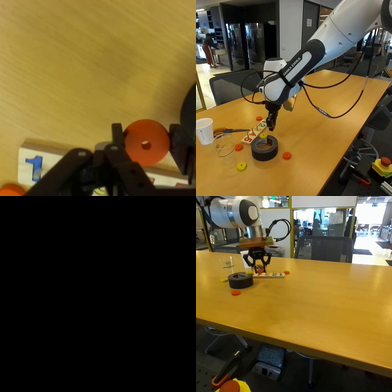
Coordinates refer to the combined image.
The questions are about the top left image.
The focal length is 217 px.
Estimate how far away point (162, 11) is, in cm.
18.7
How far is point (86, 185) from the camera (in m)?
0.117
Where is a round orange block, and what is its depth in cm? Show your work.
Pixel: (137, 142)
Opposite edges: (144, 119), (149, 165)
Apparent span = sqrt((149 - 144)**2 + (165 - 119)**2) = 46 px
Physical span ~ 3.5 cm
Distance from the camera = focal length * physical span / apparent span = 217 * 3.5 / 46 = 16.5 cm
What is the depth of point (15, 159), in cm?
26.3
